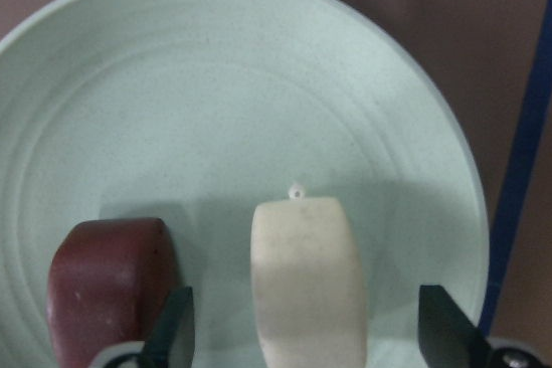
Compared with the left side of the image, does the right side show more or less of the brown bun at (110, 282)?
less

Suppose a robot labels objects in order along a horizontal pass, and the brown bun at (110, 282) gets an earlier label than the white bun at (306, 282). Did it start at the left or right?
left

